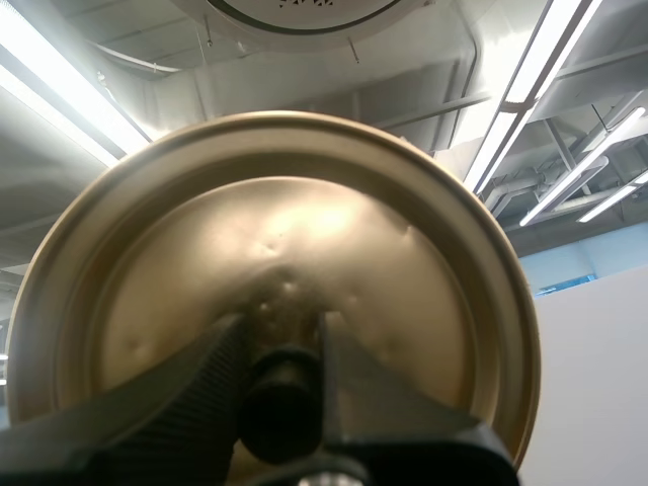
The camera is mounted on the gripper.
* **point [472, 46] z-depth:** 2.10 metres
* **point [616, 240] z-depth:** 4.57 metres
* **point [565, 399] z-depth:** 0.46 metres
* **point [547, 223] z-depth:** 4.86 metres
